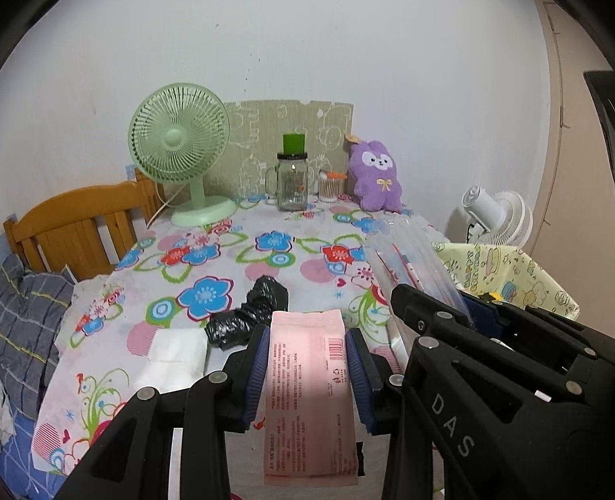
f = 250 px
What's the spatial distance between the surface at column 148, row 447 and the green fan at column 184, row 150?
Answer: 48.0 centimeters
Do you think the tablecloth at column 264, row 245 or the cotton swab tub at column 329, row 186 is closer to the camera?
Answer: The tablecloth
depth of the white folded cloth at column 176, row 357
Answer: 19.7 centimeters
